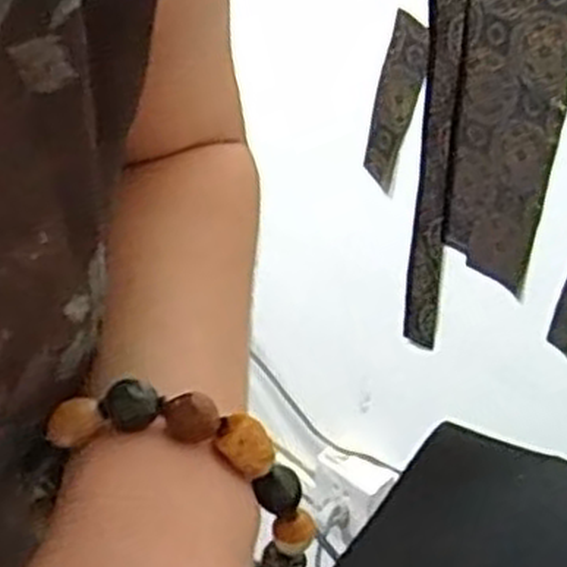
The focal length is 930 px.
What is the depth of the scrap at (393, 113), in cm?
90.3
